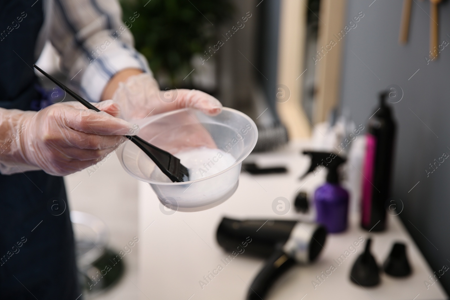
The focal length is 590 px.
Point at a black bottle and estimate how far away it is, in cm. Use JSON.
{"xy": [377, 167], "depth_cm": 87.1}
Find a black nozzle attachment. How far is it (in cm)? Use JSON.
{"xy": [365, 269], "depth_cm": 79.5}
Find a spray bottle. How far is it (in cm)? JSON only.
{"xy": [330, 192], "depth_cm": 89.4}
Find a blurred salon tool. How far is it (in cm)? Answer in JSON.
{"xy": [147, 148], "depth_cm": 63.2}
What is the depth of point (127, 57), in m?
0.830
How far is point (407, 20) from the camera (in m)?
0.853
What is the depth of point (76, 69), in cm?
86.2
